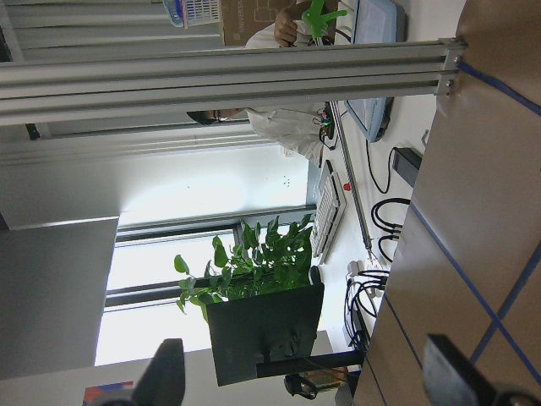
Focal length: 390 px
So how far is point [375, 166] from point [401, 194], in centimetres? Leave out the unit. Answer: 13.9
In terms of distance from the camera, by what margin does point [232, 333] exceed point [401, 194], in centimetres? Leave out the unit. Answer: 23.1
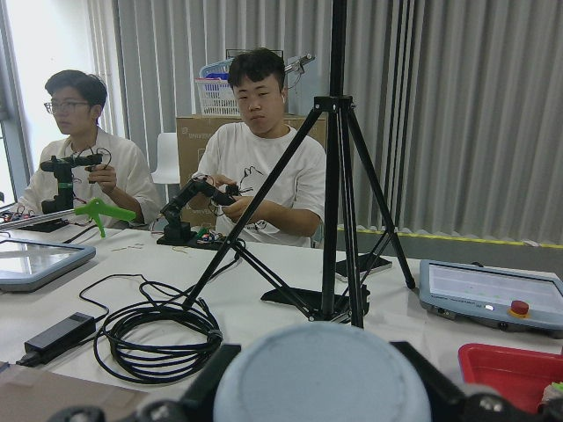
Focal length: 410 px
So how far is point [425, 40] from point [30, 187], in centimetres? Leave out the unit. Answer: 266.3
In terms of distance from the camera, by what margin does point [30, 187] exceed point [62, 324], in centimetres? Leave out the unit. Answer: 100.3
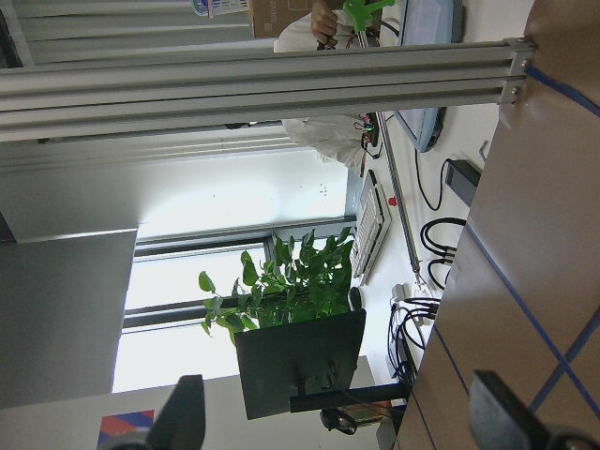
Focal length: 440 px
So how far is point [501, 127] from point [537, 172], in centimetres? Leave out the unit. Answer: 8.2
In terms of distance from the camera, by what margin does point [511, 289] exceed point [537, 172], in centimetres? Leave out the unit. Answer: 7.5
